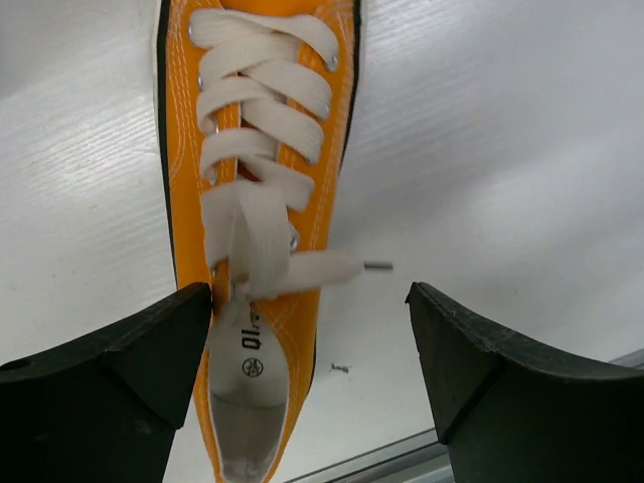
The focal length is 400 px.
[request] need to line the fingers up with the orange shoe, which way, left or right?
[1] left
[2] right
[reply] 1
[request] i need the depth for the orange shoe
[1] 6 cm
[2] 13 cm
[reply] 2
